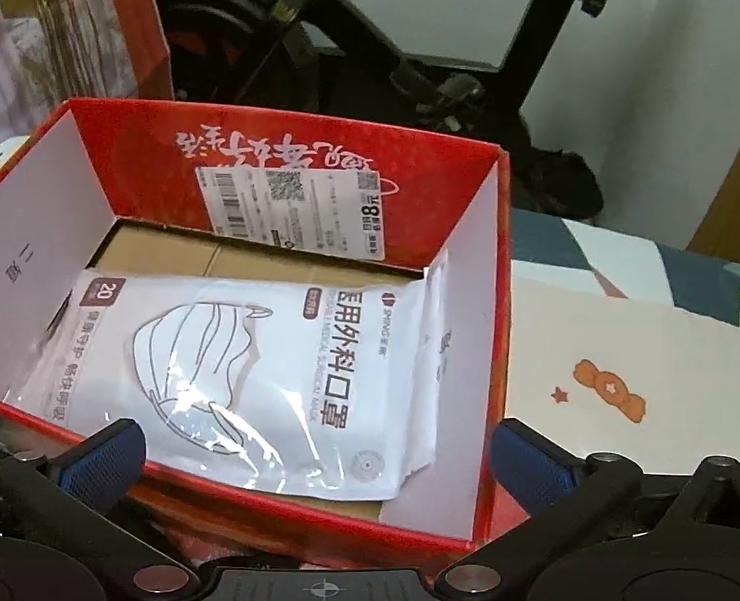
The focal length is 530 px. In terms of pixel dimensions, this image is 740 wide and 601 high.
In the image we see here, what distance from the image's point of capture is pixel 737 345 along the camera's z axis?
36.9cm

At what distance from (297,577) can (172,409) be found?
242 millimetres

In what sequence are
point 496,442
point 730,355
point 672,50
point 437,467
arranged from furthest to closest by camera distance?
point 672,50 > point 730,355 > point 437,467 > point 496,442

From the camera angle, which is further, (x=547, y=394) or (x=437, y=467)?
(x=547, y=394)

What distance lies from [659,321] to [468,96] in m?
0.401

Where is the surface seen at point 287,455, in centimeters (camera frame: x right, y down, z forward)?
(-4.3, 8.4, 27.5)

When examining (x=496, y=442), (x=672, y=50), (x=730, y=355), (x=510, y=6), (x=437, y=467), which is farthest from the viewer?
(x=510, y=6)

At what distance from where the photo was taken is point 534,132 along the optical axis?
1157mm

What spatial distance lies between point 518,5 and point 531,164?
1.130 feet

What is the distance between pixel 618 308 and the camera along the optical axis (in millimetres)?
385

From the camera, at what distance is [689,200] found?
2.223 ft

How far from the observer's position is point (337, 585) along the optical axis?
2.40 inches

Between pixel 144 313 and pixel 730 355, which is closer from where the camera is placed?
pixel 144 313

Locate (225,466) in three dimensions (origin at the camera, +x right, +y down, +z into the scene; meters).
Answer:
(-0.078, 0.091, 0.272)

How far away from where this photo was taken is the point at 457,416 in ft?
0.721

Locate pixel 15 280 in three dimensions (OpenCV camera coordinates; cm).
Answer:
(-22.7, -1.3, 28.6)

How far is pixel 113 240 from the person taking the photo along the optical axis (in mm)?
389

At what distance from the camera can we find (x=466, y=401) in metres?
0.217

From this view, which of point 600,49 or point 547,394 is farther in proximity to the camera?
point 600,49

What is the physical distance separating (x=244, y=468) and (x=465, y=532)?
14.7cm

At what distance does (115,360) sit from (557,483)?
0.269m

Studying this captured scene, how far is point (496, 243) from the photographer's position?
0.251 metres

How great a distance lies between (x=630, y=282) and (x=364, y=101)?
64.1 centimetres
